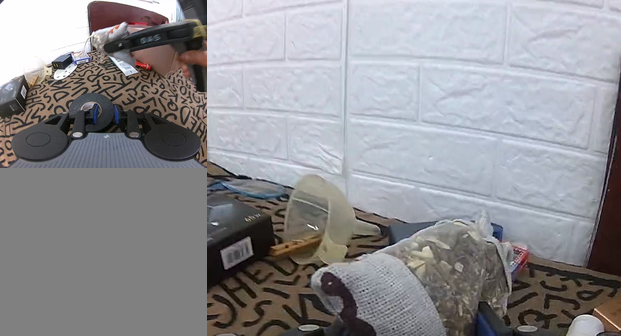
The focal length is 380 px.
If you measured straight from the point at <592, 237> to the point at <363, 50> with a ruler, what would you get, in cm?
31.2 centimetres

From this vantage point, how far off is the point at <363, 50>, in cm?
41.0 centimetres

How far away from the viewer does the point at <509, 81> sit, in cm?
35.2 centimetres

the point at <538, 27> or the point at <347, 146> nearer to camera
the point at <538, 27>

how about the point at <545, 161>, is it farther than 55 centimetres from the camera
nope

